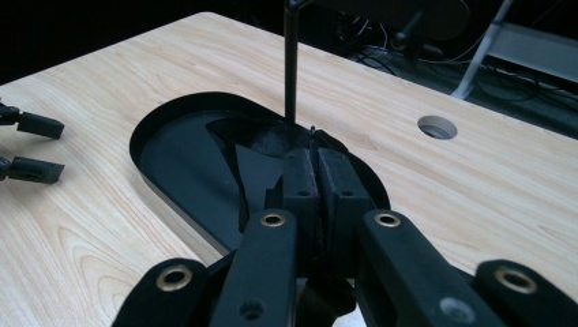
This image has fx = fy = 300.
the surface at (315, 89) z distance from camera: 17.4 inches.
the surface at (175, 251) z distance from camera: 10.3 inches.
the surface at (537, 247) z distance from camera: 10.5 inches.
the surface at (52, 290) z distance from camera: 9.4 inches.
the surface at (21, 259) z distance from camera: 10.1 inches.
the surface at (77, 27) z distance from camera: 34.0 inches.
